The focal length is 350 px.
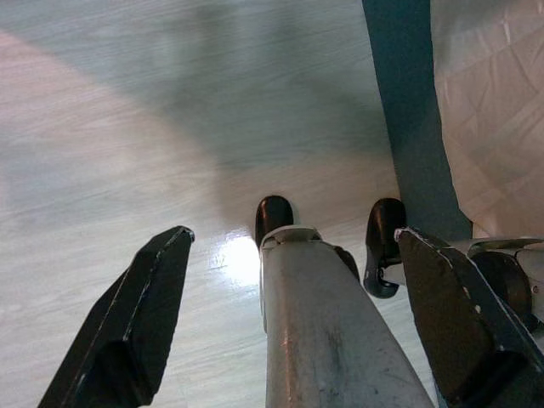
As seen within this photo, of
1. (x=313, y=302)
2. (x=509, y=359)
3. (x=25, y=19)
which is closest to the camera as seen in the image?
(x=509, y=359)

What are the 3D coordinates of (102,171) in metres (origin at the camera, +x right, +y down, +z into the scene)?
(-0.293, -0.055, 0.590)

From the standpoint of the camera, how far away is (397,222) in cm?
59.9

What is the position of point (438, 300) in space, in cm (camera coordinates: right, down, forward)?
(4.2, 2.5, 8.6)

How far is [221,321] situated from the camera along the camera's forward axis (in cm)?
62.2

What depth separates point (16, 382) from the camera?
0.607m

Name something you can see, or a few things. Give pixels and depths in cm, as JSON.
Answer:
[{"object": "floor", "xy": [127, 128], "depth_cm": 59.1}]

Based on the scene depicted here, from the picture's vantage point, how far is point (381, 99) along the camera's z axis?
0.616 meters

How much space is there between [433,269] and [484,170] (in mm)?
382

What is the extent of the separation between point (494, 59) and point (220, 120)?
0.403 meters

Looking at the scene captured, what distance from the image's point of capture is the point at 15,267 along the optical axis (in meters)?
0.583

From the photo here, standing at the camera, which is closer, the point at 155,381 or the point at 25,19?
the point at 155,381

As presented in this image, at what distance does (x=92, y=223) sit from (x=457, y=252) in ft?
2.004

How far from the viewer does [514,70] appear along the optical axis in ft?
1.105

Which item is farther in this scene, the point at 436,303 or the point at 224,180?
the point at 224,180

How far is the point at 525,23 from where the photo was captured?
1.048 feet

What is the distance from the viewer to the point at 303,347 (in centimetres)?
15.0

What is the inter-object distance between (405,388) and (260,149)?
506mm
